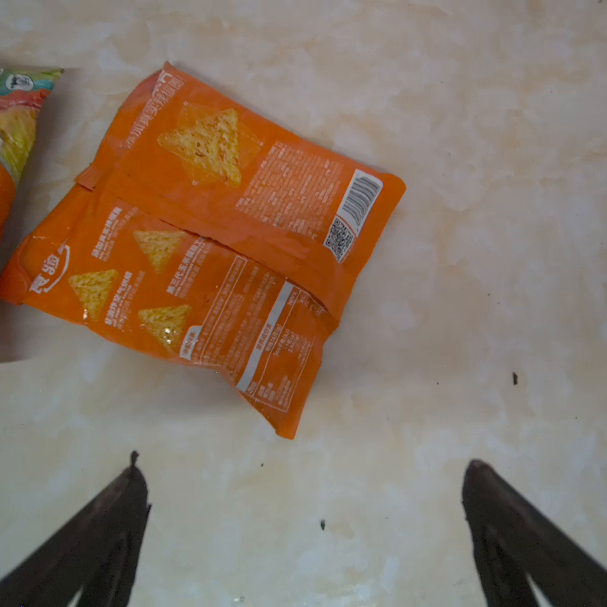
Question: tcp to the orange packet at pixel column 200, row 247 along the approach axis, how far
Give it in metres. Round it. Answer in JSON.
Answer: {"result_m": 0.08}

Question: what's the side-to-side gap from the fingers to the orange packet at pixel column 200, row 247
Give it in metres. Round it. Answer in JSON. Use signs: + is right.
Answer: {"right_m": -0.04}

